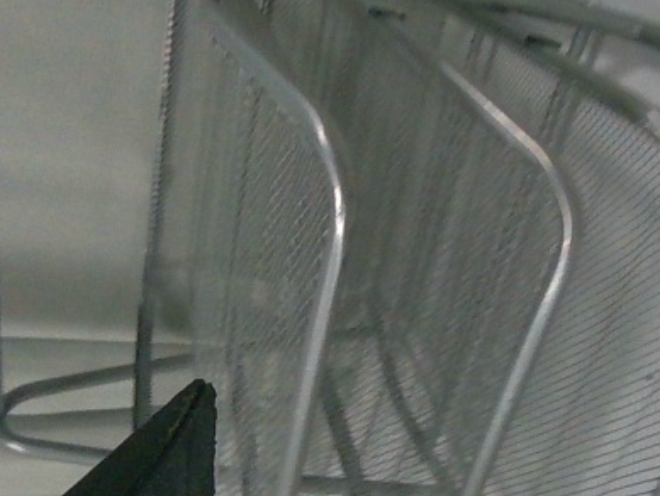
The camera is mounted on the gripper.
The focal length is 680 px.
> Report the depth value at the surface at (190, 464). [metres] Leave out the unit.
0.092
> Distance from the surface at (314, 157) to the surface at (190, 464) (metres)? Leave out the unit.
0.082
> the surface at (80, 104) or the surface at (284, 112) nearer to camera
surface at (284, 112)
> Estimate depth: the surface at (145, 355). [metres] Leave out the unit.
0.469
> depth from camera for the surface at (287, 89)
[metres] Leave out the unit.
0.152
